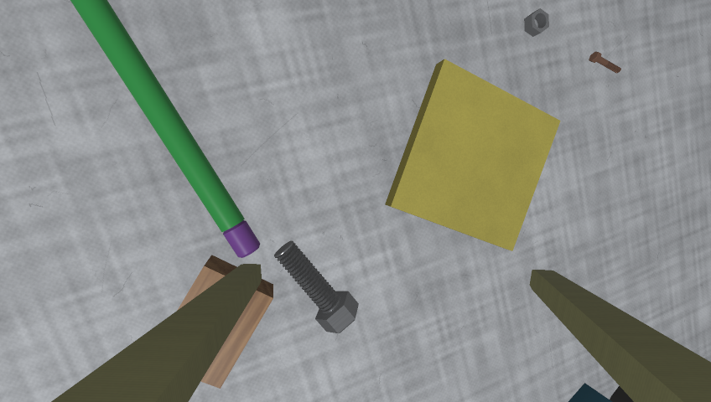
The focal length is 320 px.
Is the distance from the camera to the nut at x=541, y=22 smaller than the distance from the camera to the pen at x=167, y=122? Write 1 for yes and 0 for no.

0

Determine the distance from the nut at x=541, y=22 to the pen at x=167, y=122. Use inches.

The vector from the nut at x=541, y=22 to the pen at x=167, y=122 has a length of 6.8 inches.

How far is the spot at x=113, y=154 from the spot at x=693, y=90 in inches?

The real-world distance between the spot at x=113, y=154 and the spot at x=693, y=90 is approximately 11.8 inches.

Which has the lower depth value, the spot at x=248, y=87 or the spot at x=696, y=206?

Looking at the spot at x=248, y=87 and the spot at x=696, y=206, the camera sits closer to the spot at x=248, y=87.

